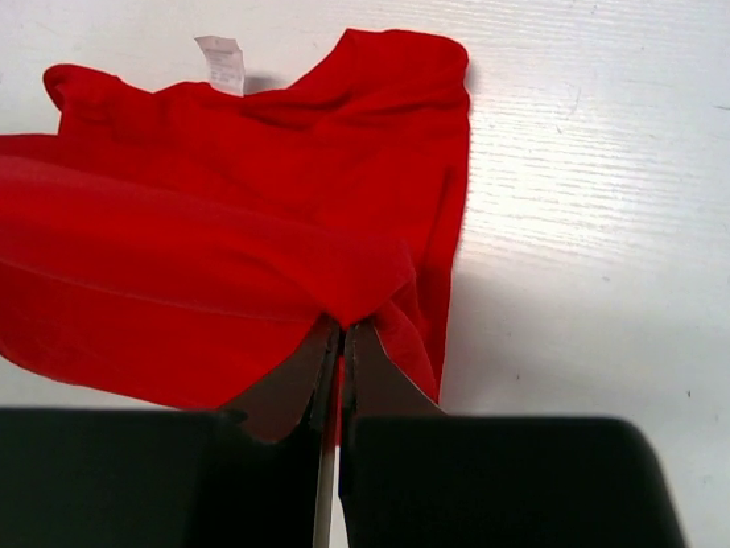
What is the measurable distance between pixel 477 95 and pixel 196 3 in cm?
18.6

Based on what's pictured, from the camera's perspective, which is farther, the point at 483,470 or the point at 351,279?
the point at 351,279

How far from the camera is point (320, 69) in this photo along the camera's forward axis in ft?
0.943

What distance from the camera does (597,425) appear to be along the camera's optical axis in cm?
3.4

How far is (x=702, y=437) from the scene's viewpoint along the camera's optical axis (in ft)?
0.833

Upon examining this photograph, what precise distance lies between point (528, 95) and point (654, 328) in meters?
0.135

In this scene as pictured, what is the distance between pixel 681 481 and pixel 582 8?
0.245 m

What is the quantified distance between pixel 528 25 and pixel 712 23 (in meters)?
0.085

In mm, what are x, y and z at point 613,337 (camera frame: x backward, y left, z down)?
(-263, -127, 32)

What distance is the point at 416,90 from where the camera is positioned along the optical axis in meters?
0.267

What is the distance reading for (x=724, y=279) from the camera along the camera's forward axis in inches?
9.76

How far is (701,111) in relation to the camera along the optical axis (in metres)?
0.247

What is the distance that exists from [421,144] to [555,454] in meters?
0.259

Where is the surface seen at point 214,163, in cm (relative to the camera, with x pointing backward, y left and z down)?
(-30.4, 8.9, -6.6)

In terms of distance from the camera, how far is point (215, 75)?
28.7 cm

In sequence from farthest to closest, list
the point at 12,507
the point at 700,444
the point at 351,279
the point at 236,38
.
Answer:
the point at 236,38 → the point at 700,444 → the point at 351,279 → the point at 12,507

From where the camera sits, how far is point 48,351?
296mm

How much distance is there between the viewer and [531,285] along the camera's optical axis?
0.895ft

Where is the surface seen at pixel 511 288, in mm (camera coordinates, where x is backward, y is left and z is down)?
(-276, -78, 8)

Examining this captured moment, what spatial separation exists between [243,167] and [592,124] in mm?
190

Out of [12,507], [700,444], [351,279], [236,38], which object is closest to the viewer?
[12,507]

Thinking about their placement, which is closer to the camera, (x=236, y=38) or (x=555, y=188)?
(x=555, y=188)

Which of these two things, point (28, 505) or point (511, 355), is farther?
point (511, 355)
